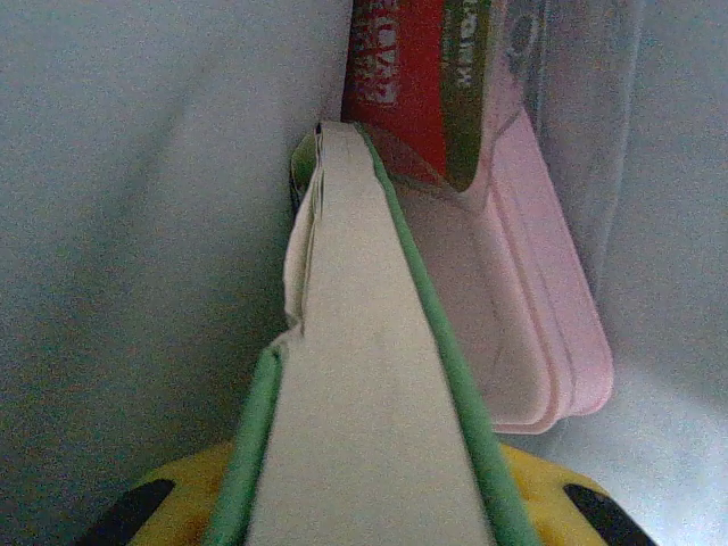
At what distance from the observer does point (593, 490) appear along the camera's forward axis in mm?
63

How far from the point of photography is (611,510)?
0.059 metres

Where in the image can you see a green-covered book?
[364, 364]

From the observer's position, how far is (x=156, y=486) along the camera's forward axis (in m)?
0.063

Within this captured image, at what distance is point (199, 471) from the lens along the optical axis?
0.066 metres

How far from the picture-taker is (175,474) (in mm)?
66

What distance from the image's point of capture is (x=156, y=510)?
0.192ft

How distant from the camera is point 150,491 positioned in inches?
2.43

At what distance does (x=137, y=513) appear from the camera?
57mm

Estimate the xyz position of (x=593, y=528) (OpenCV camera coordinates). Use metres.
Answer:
(0.029, 0.032, 0.056)
